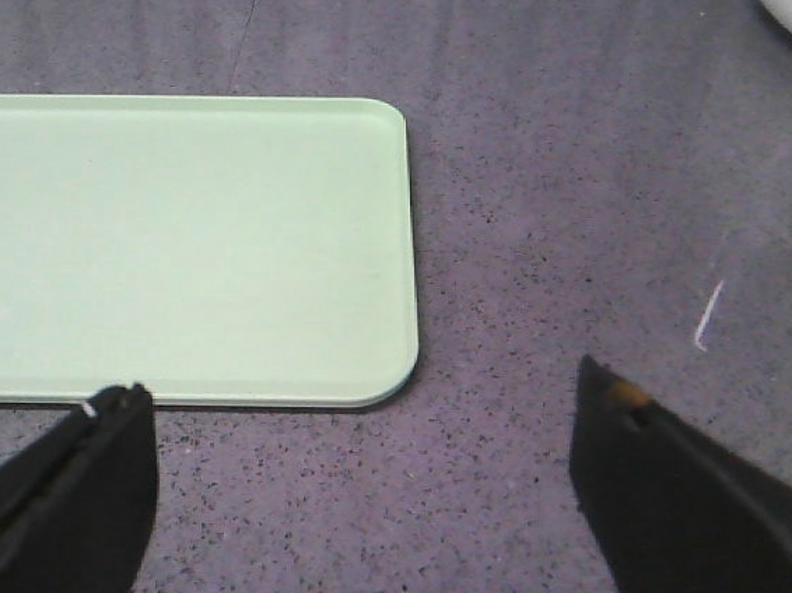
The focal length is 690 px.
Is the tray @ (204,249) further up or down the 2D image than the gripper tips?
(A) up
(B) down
A
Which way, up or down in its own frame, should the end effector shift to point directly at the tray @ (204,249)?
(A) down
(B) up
A
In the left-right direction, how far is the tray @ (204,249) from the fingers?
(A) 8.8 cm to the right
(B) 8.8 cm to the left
B
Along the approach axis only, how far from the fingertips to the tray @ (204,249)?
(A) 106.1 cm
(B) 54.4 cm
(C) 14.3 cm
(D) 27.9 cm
D
